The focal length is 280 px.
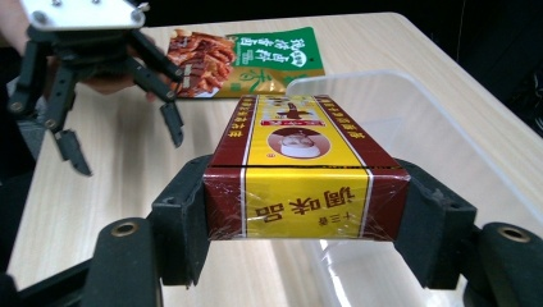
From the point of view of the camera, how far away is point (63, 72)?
0.705 feet

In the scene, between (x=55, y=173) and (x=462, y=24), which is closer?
(x=55, y=173)

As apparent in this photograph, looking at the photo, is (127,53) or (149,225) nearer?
(149,225)

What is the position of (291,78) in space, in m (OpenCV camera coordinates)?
(0.029, -0.106, 0.396)

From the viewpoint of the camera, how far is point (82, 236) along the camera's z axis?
24.6cm

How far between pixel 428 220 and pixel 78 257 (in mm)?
271

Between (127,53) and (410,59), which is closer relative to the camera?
(127,53)

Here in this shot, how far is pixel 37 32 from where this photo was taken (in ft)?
0.683

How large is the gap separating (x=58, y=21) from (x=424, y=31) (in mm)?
1508

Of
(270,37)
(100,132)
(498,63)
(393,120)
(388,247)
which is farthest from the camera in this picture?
(498,63)

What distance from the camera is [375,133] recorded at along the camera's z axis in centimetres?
29.4

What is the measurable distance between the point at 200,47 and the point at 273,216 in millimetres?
393

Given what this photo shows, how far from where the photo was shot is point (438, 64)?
462 millimetres

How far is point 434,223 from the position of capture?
0.227ft

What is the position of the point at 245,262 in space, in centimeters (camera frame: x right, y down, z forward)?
(-2.3, 9.6, 24.3)

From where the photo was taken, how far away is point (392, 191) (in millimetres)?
79

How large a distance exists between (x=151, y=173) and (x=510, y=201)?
316 mm

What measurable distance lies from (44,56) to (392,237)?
0.883 feet

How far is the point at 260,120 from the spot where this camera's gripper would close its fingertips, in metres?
0.042

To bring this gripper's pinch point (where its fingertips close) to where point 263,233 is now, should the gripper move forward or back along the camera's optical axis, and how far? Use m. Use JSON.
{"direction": "back", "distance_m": 0.029}

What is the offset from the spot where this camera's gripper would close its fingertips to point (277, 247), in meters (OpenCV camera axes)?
(-0.003, 0.079, 0.141)

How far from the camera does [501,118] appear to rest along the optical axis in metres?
0.388

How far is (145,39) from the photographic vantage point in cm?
24.2

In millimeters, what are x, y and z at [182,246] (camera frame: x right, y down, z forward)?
(-22, 23, 68)

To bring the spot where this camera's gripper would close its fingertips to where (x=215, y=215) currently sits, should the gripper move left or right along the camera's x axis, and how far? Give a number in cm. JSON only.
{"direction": "left", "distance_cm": 2.5}

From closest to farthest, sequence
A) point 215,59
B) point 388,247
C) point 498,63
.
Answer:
point 388,247, point 215,59, point 498,63

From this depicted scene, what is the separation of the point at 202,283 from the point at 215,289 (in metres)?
0.012
